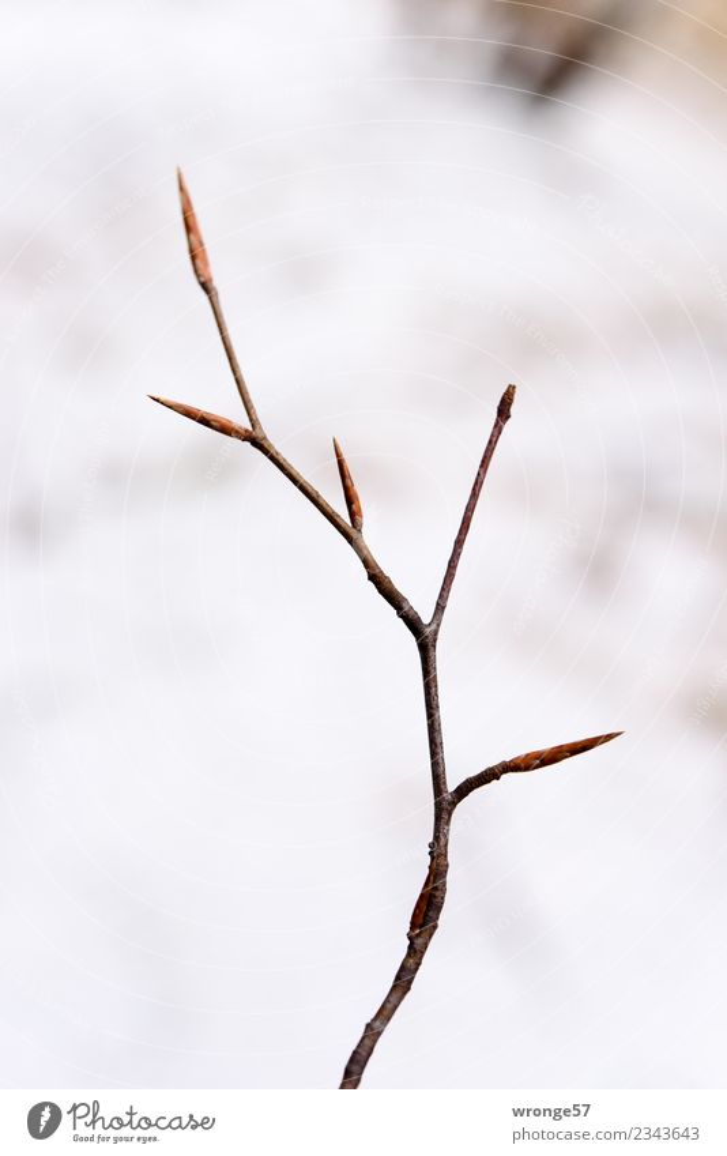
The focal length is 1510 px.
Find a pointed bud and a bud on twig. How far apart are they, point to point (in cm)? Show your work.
Pointed bud: at (195, 238), depth ≈ 22.1 cm
Bud on twig: at (528, 763), depth ≈ 24.0 cm
Difference in the image plane ≈ 9.4 cm
Depth difference = 24.0 - 22.1 = 1.9 cm
Distance = √(difference in the image plane² + depth difference²) = √(9.4² + 1.9²) = 9.6 cm
